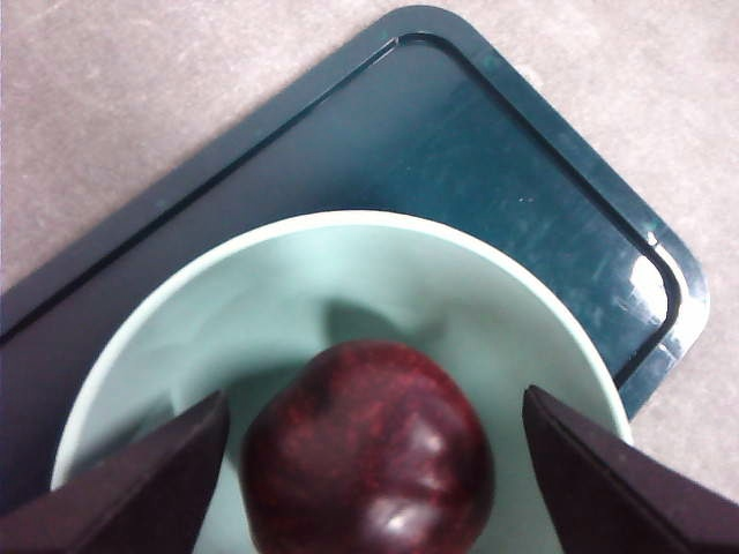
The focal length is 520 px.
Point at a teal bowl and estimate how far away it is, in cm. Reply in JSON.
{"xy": [348, 266], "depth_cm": 14.2}
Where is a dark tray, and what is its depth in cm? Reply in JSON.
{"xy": [485, 151], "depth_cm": 19.6}
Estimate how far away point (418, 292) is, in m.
0.149
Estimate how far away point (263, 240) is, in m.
0.118
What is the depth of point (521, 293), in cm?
12.6
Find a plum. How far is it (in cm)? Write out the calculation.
Position in the image: (367, 454)
Edge pixels: (241, 447), (489, 447)
Span in the image = 489 - 241 = 248 px
Actual span ≈ 5.5 cm
Depth = focal length · actual span / span in the image = 520 · 5.5 / 248 = 11.5 cm
